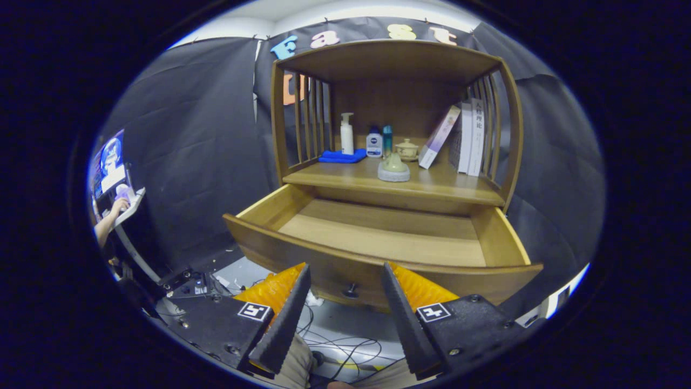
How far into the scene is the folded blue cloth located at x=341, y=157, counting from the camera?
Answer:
586 millimeters.
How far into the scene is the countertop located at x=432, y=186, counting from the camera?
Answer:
351 millimeters.
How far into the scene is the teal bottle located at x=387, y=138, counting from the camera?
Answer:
602 millimeters.
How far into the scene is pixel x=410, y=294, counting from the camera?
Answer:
93 millimeters.
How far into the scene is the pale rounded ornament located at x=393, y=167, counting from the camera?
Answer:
379 millimeters.
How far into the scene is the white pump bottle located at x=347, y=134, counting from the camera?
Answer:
607 millimeters.
